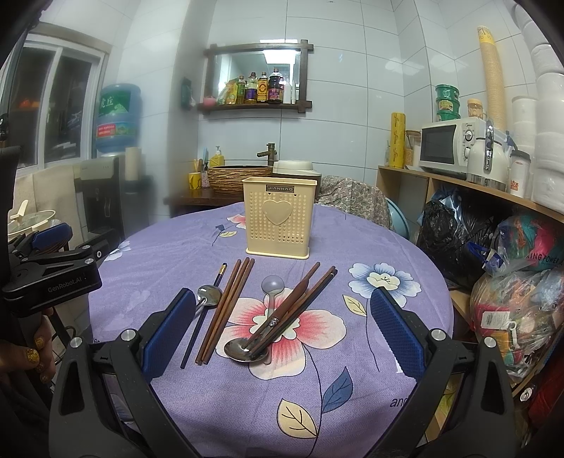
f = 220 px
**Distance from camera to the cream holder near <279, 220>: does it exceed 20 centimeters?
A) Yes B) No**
A) Yes

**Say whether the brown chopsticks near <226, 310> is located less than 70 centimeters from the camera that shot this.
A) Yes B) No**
A) Yes

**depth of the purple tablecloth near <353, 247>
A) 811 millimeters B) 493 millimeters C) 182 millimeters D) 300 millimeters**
B) 493 millimeters

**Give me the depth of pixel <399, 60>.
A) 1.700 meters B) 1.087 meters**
B) 1.087 meters

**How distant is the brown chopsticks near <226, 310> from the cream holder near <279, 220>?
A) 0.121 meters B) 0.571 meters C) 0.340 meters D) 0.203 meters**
D) 0.203 meters

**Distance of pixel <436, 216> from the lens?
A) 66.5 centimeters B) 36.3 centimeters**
A) 66.5 centimeters

